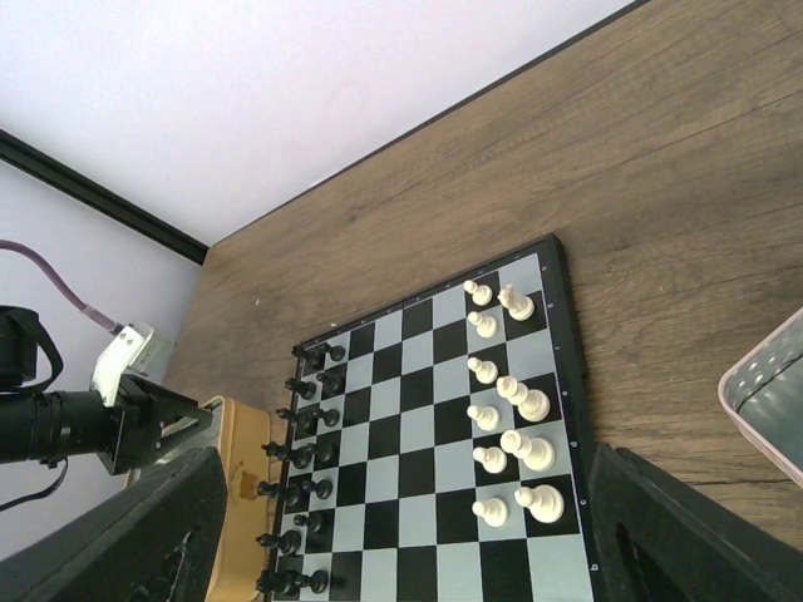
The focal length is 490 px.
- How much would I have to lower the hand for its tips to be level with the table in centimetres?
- 22.2 centimetres.
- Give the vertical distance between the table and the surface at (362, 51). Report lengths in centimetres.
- 10.0 centimetres.
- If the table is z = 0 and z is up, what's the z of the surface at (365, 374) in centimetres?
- 1.6 centimetres.
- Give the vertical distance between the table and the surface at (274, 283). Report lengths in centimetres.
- 0.0 centimetres.
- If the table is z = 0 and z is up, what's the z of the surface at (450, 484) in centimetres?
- 1.7 centimetres.
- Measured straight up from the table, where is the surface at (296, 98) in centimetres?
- 10.3 centimetres.
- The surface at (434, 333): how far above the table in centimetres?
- 1.7 centimetres.
